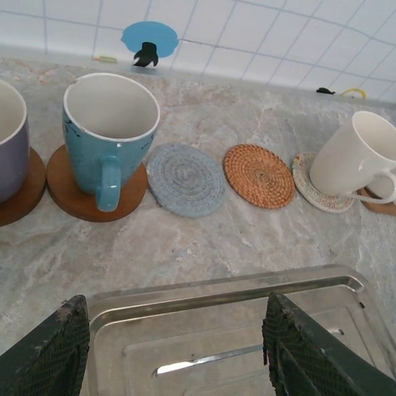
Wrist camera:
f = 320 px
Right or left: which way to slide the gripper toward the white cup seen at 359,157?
right
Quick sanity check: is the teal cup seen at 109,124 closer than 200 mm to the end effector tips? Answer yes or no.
no
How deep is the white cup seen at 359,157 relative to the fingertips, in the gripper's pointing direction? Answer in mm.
293
